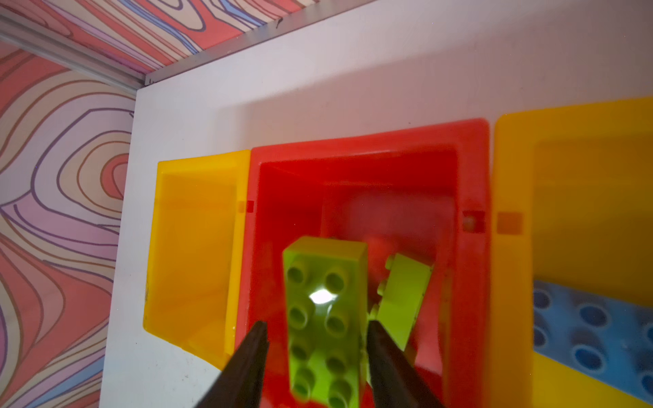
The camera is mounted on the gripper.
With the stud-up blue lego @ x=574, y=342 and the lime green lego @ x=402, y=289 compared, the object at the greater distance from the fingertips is the stud-up blue lego.
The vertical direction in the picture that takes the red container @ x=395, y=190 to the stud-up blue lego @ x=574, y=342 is down.
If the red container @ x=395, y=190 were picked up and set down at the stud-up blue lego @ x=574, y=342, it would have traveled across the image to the right.
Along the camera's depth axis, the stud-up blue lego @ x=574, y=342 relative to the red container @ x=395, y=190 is closer.
